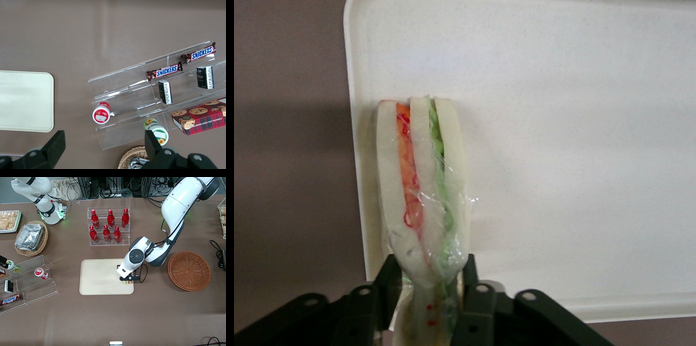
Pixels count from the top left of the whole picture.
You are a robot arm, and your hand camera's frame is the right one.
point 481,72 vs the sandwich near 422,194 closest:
sandwich near 422,194
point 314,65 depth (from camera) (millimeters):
176
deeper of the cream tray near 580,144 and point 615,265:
point 615,265
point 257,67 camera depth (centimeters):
17.3
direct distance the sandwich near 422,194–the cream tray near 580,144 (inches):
5.3
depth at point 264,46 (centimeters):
17.0
